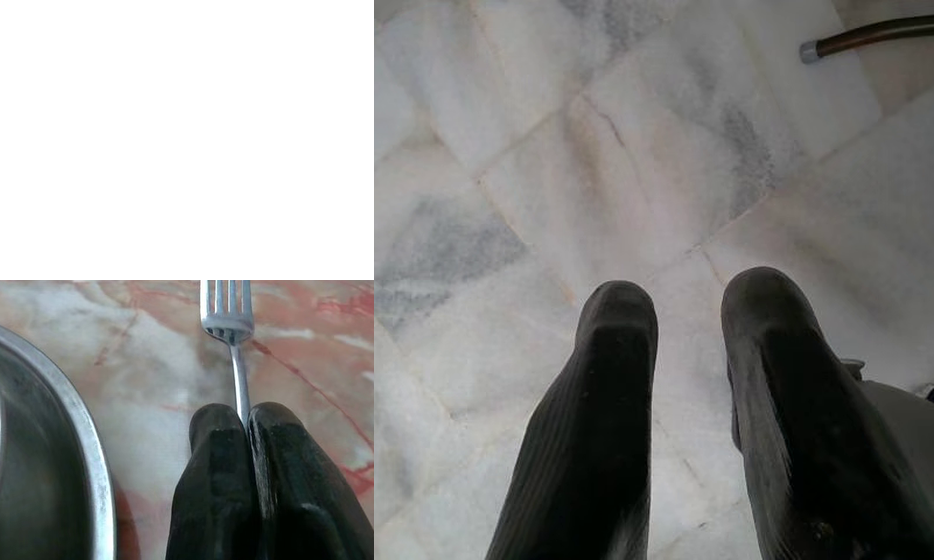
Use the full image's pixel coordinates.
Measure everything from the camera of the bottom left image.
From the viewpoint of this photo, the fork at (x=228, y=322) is 6 inches away.
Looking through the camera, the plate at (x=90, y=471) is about 3 inches away.
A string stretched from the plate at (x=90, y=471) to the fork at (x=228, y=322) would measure 4 inches.
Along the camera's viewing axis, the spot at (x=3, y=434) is 3 inches out.
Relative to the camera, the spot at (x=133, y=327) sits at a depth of 6 inches.
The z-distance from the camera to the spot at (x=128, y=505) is 4 inches.
